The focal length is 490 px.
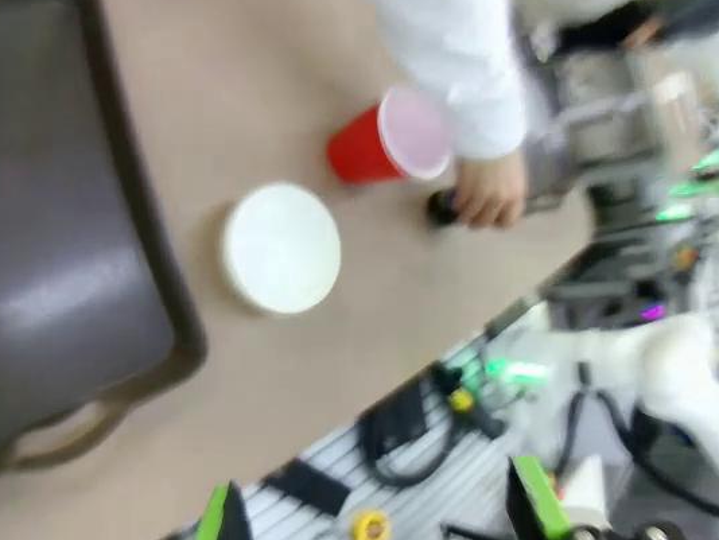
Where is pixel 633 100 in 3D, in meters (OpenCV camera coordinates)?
(1.250, -0.787, 1.903)

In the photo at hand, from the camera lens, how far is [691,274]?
229.5 centimetres

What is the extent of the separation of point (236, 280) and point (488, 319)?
0.417 metres

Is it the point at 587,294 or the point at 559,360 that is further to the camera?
the point at 587,294

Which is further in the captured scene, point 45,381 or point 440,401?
point 440,401

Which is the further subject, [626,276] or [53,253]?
[626,276]

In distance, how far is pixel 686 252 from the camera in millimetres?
2292

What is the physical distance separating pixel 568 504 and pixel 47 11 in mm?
1251

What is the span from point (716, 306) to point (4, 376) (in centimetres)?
351.2

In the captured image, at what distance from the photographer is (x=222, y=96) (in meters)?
0.442

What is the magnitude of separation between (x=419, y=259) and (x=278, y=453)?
0.943ft

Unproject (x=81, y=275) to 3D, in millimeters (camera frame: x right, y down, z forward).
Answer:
(-221, 2, 346)

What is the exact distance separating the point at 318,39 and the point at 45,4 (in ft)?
1.009

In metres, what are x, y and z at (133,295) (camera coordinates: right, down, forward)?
(-0.186, 0.020, 0.374)

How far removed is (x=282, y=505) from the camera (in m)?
0.602

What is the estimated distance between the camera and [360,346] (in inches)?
20.87

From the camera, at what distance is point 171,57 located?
40.8 cm

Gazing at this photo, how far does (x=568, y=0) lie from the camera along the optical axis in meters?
2.890

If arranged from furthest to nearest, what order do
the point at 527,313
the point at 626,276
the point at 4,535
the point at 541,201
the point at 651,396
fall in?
the point at 626,276 > the point at 527,313 > the point at 541,201 > the point at 651,396 > the point at 4,535

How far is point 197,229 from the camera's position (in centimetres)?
41.9

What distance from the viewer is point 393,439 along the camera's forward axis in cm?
72.3

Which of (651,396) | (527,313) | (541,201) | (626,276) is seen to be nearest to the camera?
(651,396)

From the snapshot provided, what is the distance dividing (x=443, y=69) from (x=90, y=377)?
0.378 metres
